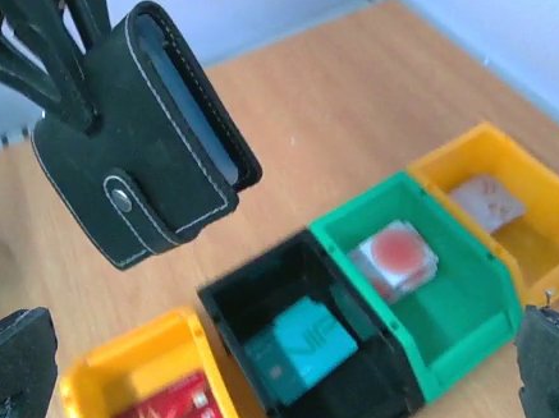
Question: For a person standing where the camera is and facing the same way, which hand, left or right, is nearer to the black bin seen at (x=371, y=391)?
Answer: Right.

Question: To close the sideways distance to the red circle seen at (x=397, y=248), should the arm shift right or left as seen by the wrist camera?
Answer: Right.

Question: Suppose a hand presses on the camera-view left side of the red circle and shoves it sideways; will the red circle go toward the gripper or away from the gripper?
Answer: Away from the gripper.

